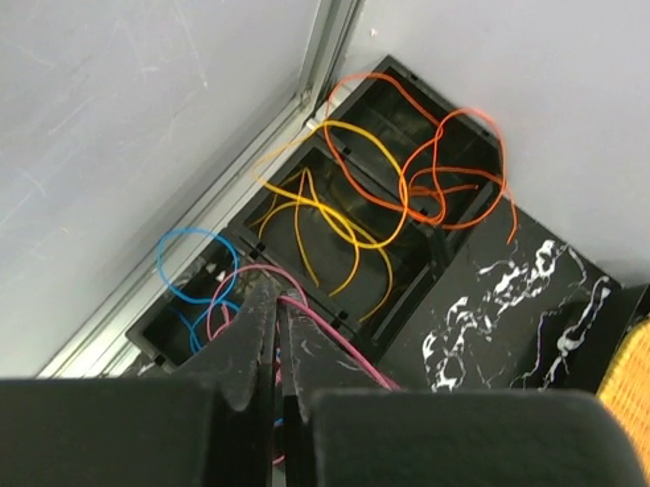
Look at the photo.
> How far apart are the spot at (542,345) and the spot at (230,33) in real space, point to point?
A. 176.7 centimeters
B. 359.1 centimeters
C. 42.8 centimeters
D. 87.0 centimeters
C. 42.8 centimeters
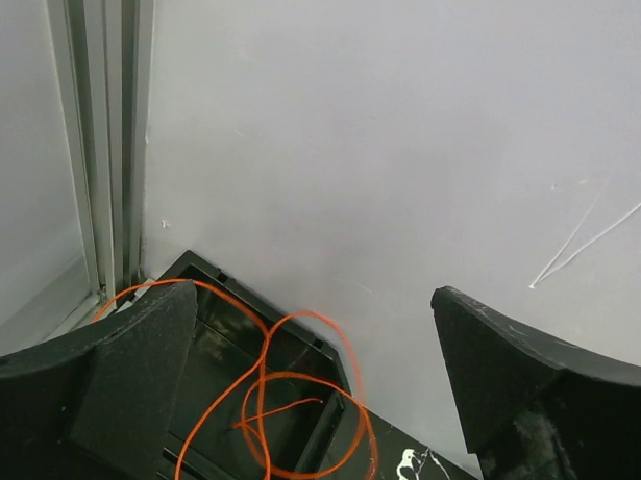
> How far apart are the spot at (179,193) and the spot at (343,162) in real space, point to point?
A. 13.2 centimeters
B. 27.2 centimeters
A. 13.2 centimeters
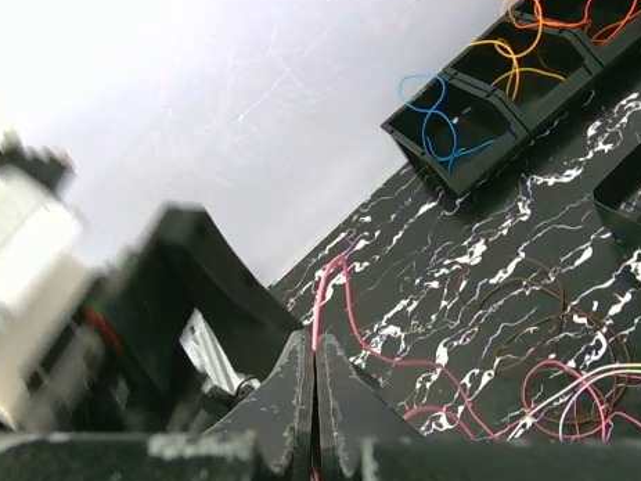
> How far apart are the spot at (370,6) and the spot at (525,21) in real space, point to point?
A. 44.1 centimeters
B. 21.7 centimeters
B. 21.7 centimeters
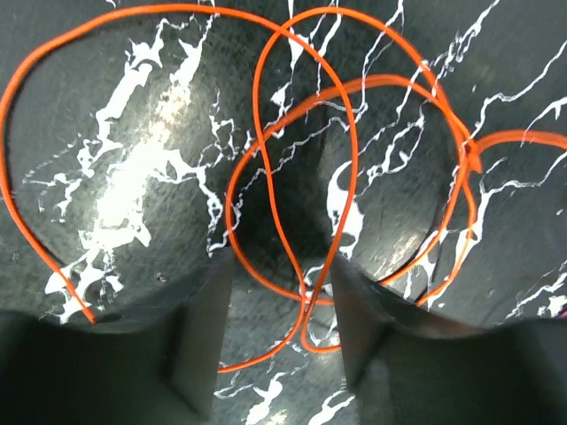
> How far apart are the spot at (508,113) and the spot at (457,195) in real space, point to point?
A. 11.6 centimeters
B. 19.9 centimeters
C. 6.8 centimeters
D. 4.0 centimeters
D. 4.0 centimeters
